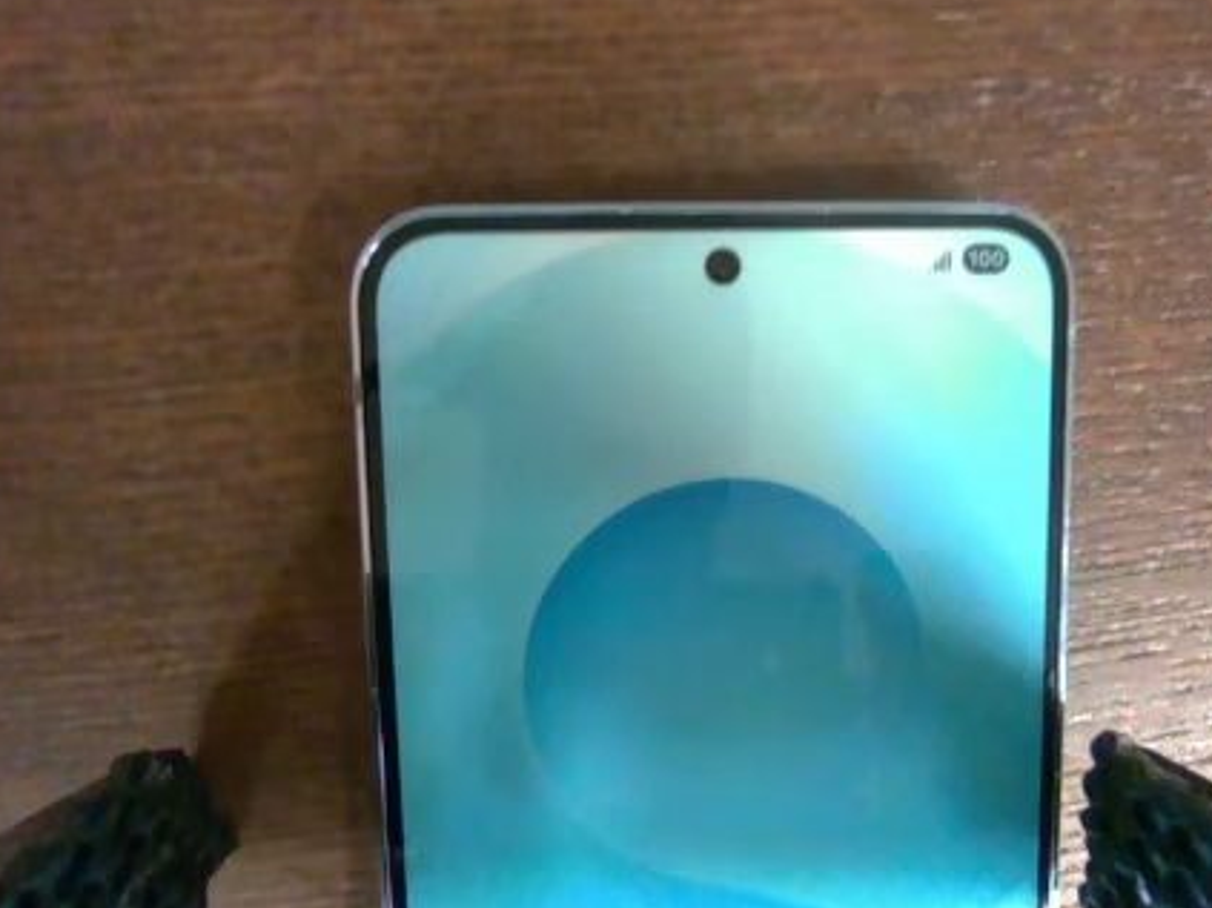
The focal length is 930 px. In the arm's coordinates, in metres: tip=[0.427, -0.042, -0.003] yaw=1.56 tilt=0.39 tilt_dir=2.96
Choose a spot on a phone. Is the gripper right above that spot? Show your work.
Phone: at (714, 614)
Going straight down, the gripper lands at: (648, 800)
Gap right in the image ≈ 0.006 m
Gap up in the image ≈ 0.020 m
Image right, in the arm's axes = (cos(yaw), sin(yaw)) = (cos(1.56), sin(1.56)) = (0.011, 1.000)
Image up, in the arm's axes = (-sin(yaw), cos(yaw)) = (-1.000, 0.011)
Move = gap right * image right + gap up * image up = 0.006 * (0.011, 1.000) + 0.020 * (-1.000, 0.011) = (-0.020, 0.006) m
Goal = tip + move = (0.427, -0.042) + (-0.020, 0.006) = (0.407, -0.036) m
Distance to move = sqrt((-0.020)^2 + 0.006^2) = 0.021 m
Lined up (within 0.02 m)? 0.021 >= 0.02, so no
